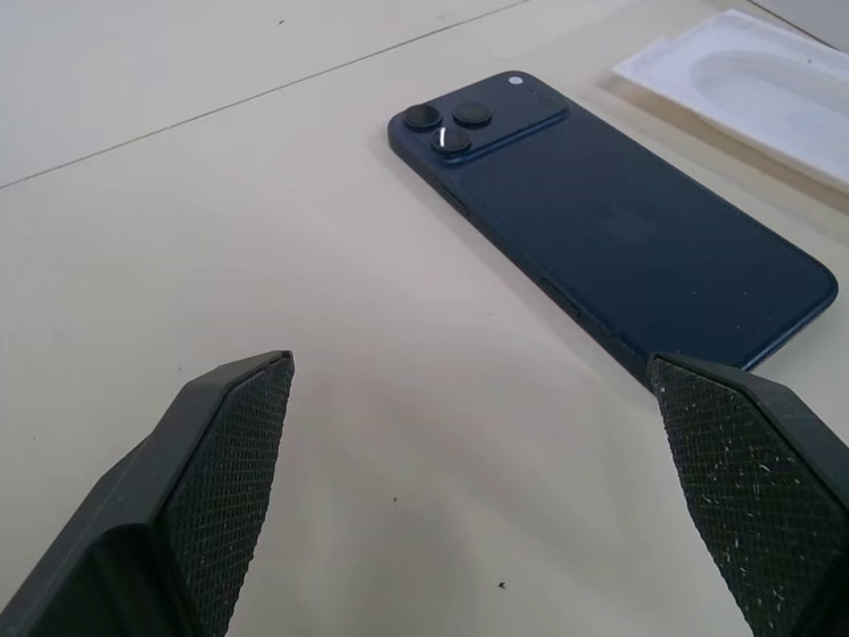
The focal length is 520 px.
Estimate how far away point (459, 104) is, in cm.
20.9
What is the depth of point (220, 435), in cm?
6.9
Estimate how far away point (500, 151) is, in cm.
19.4
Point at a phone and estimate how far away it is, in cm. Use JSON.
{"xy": [750, 284], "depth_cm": 15.7}
